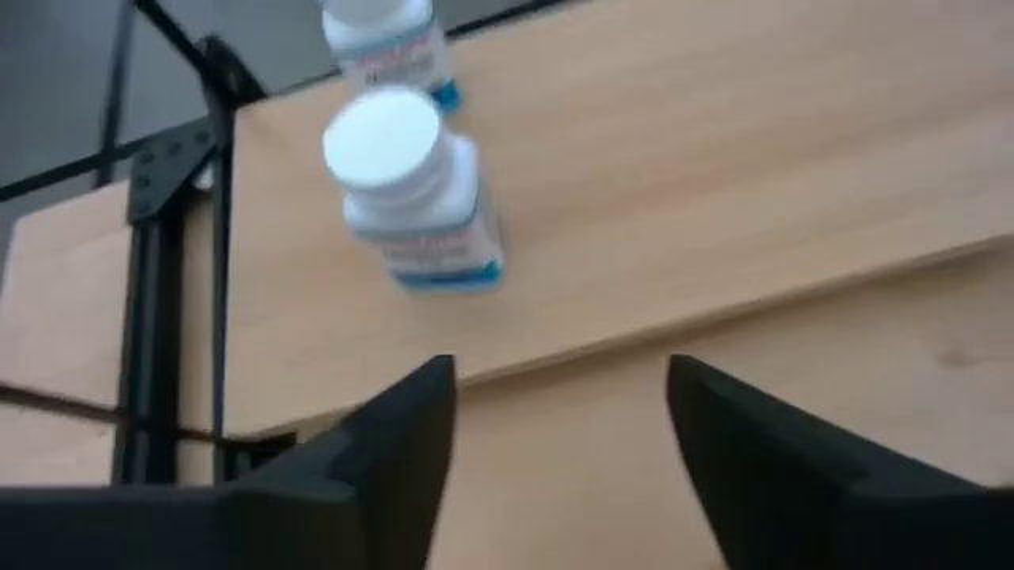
Input: Would a 80 millimeters slot accommodate the white bottle at x=403, y=165 widthwise? Yes or no?
Output: Yes
